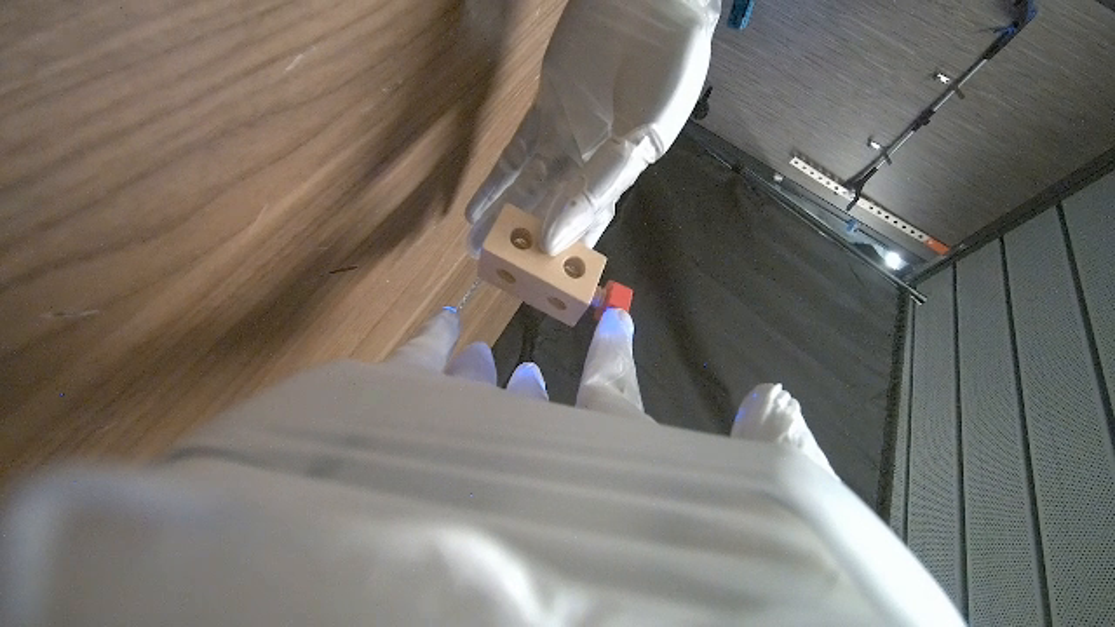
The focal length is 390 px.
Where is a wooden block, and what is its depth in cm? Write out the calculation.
Pixel: (544, 267)
Opposite edges: (486, 237), (593, 294)
Size in the image = √((593 - 486)² + (294 - 237)²) = 121 px
True size ≈ 6.2 cm
Depth = focal length × true size / size in the image = 390 × 6.2 / 121 = 20.0 cm
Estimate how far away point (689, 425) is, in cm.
73.7
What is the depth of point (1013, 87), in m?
1.43
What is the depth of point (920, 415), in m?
1.60
